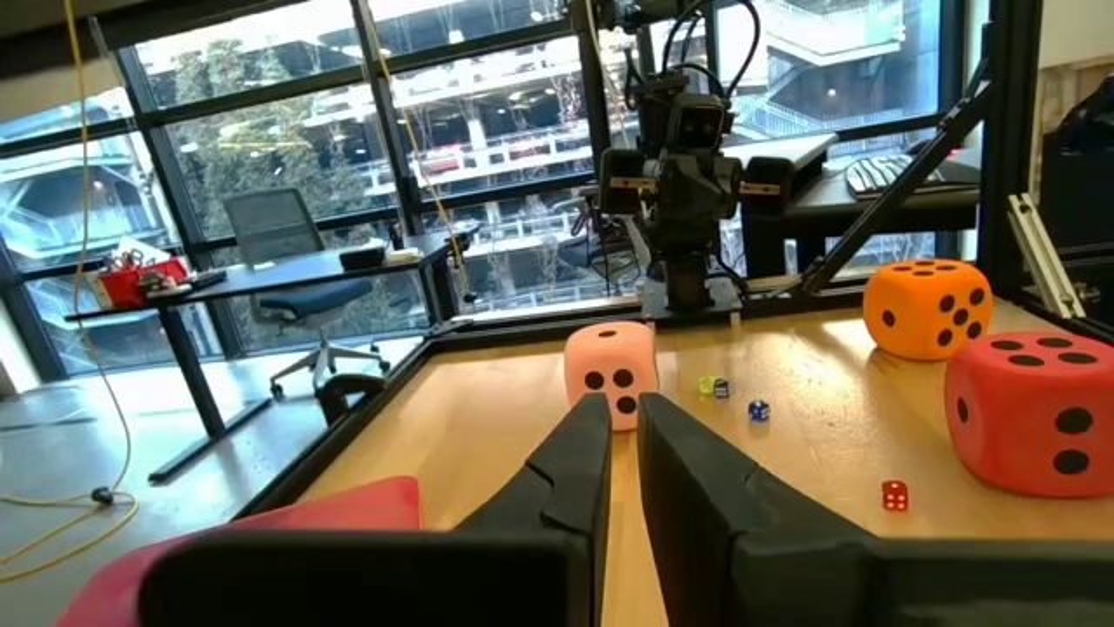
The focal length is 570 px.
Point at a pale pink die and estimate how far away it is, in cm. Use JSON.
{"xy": [610, 349], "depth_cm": 43.2}
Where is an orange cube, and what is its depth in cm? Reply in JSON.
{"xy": [926, 298], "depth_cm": 46.9}
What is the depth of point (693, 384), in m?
0.526
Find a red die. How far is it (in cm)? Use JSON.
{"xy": [1031, 380], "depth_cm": 30.1}
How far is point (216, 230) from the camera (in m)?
3.090
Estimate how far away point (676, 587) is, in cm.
7.8
